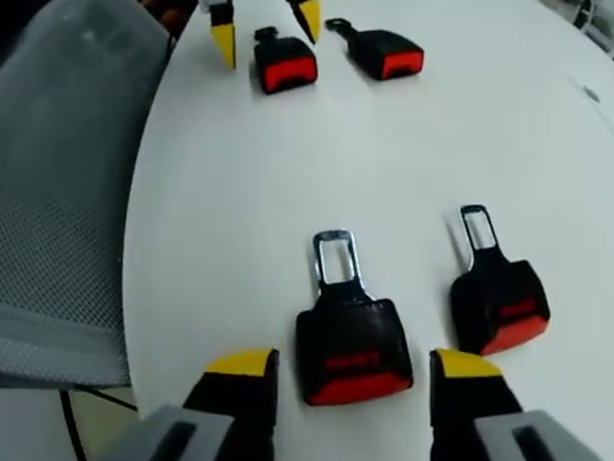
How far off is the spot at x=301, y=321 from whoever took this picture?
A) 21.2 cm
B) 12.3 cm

B

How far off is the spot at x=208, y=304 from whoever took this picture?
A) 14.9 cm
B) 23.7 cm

A

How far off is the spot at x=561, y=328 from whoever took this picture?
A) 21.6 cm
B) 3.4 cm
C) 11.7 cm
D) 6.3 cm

C

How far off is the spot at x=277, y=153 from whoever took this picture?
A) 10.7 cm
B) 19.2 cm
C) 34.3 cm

B

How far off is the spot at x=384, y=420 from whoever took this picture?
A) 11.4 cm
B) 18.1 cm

A

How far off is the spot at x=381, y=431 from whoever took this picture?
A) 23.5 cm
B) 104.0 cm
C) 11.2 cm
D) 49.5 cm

C

